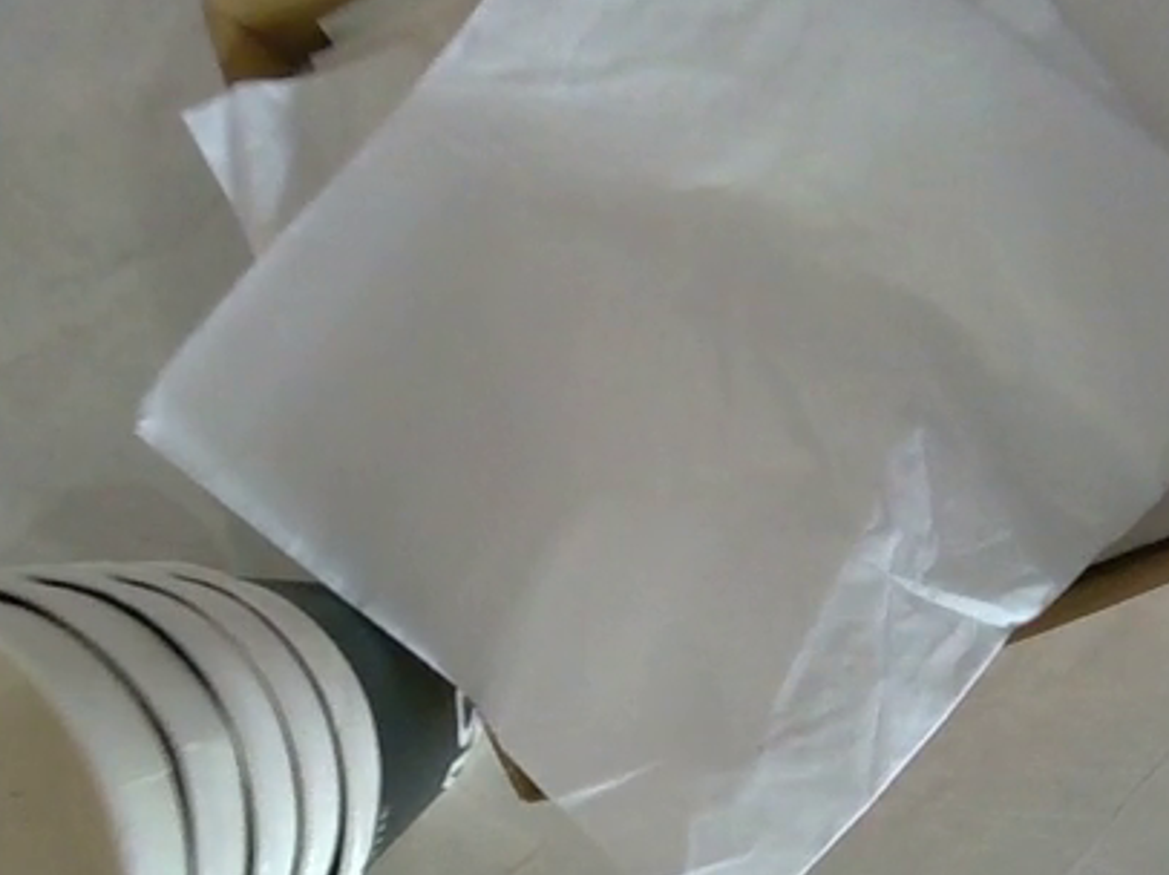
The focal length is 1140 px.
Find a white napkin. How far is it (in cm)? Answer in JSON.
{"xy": [747, 329], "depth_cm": 26.6}
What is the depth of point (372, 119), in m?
0.279
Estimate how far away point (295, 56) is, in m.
0.299
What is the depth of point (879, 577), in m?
0.231
